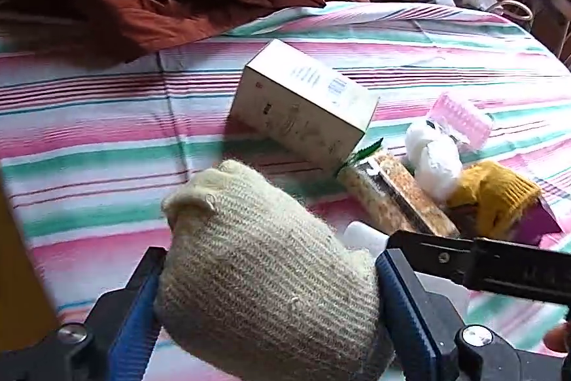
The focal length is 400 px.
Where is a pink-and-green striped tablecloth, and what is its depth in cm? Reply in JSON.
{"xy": [118, 148], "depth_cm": 26.7}
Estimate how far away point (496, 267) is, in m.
0.13
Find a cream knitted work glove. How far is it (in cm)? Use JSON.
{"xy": [268, 286], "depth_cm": 9.0}
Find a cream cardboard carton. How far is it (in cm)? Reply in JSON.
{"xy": [304, 110], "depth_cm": 28.5}
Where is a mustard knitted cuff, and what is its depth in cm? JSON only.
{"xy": [498, 192], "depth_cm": 27.6}
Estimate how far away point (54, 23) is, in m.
0.33
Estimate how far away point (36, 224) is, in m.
0.22
